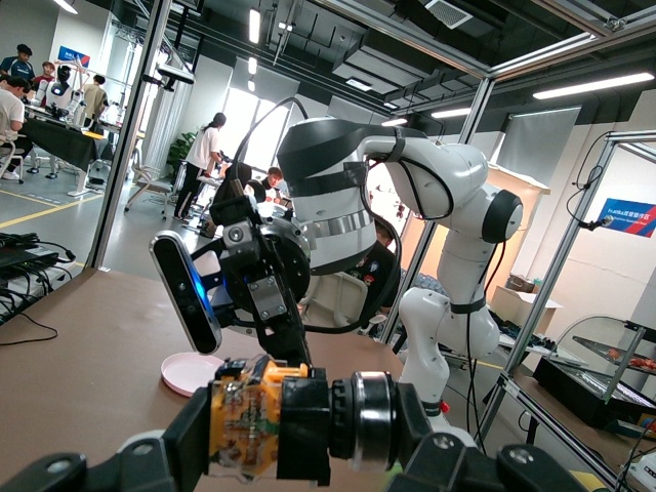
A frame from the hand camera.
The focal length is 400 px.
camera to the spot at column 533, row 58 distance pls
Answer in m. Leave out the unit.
1.333
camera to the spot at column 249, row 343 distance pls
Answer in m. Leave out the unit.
1.292
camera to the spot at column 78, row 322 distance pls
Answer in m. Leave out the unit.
1.056
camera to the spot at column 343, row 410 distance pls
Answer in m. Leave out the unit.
0.139
